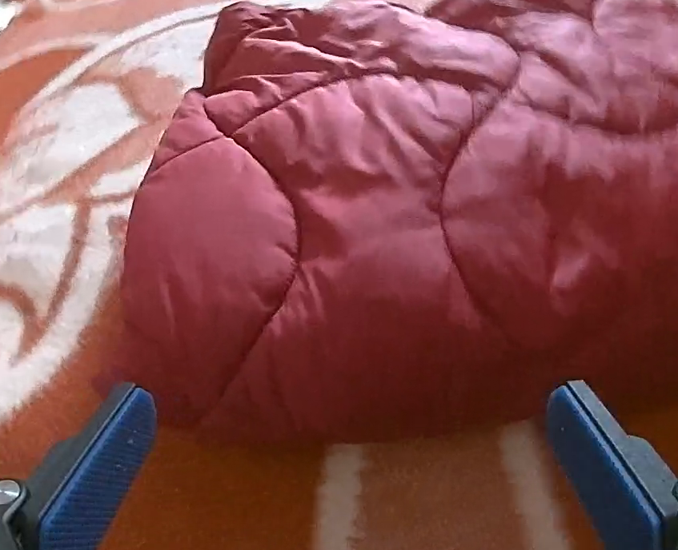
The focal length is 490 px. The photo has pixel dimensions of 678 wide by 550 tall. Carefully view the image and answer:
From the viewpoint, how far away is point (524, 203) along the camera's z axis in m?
0.186

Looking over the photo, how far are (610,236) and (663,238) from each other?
1.03 inches

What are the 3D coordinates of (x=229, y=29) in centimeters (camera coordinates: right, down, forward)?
(-7.8, -17.1, 30.9)

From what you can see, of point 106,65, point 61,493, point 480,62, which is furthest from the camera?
point 106,65

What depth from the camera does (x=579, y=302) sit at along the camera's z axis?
0.556ft

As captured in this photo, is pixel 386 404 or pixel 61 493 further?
pixel 386 404

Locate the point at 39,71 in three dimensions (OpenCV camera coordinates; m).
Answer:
(-0.394, -0.259, 0.517)

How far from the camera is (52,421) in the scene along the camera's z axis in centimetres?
25.1

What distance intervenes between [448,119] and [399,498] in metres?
0.180

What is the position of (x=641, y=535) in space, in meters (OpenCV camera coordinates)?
(0.049, 0.044, 0.062)

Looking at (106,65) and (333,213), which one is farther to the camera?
(106,65)

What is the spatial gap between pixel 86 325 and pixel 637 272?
1.012 feet

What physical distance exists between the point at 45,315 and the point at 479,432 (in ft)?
0.940

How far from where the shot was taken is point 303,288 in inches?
7.23

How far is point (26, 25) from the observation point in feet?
2.016

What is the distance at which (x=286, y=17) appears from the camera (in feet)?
1.022

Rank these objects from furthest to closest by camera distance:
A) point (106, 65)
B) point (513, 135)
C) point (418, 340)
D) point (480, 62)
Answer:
point (106, 65), point (480, 62), point (513, 135), point (418, 340)

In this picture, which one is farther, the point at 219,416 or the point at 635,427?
the point at 635,427

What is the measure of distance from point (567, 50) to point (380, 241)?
0.169 metres

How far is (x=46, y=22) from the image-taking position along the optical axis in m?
0.606

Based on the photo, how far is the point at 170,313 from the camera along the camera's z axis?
186mm

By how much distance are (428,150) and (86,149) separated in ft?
1.135

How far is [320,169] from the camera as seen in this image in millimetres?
211
